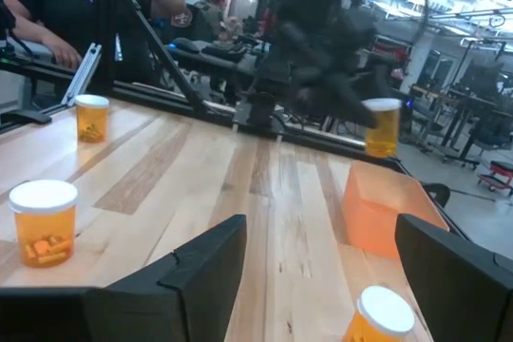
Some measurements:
Operator: gap between jaw tips and the pill bottle located at (41, 199) (centimetres)? Round it. Return JSON.
Robot: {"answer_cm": 26}
